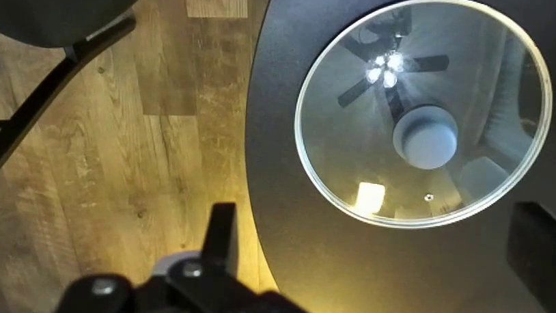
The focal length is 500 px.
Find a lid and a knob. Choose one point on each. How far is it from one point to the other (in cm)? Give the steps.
Lid: pixel (361, 152), depth ~ 56.7 cm
Knob: pixel (426, 137), depth ~ 50.3 cm
Offset in the image plane ~ 5.6 cm
Depth offset = 56.7 - 50.3 = 6.4 cm
Distance = sqrt(offset in the image plane**2 + depth offset**2) = sqrt(5.6**2 + 6.4**2) = 8.5 cm
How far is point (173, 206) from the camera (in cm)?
157.6
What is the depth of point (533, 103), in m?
0.52
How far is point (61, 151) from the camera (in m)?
1.50
